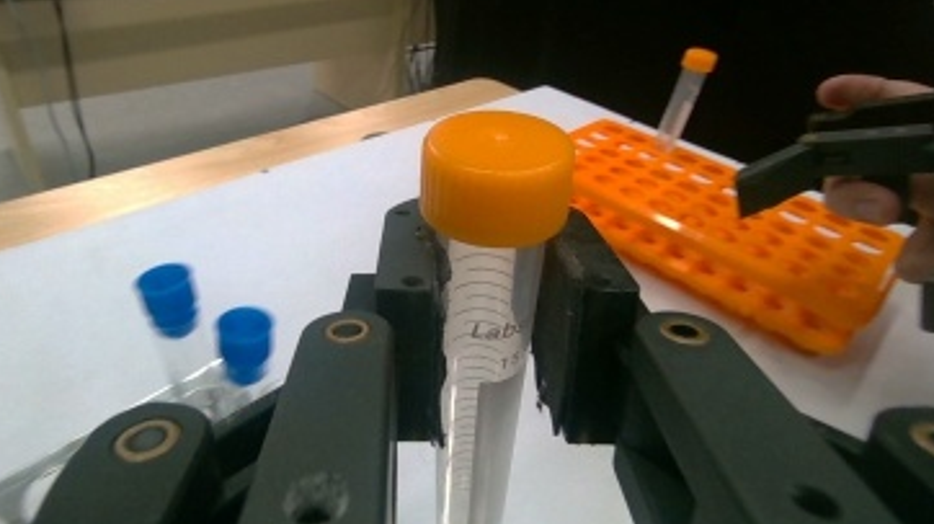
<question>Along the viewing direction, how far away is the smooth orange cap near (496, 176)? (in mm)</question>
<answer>79</answer>
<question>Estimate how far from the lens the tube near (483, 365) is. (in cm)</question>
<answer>9.5</answer>
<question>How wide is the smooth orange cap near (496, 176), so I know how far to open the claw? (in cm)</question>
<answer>2.2</answer>
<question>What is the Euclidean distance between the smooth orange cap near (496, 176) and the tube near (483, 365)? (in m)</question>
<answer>0.035</answer>
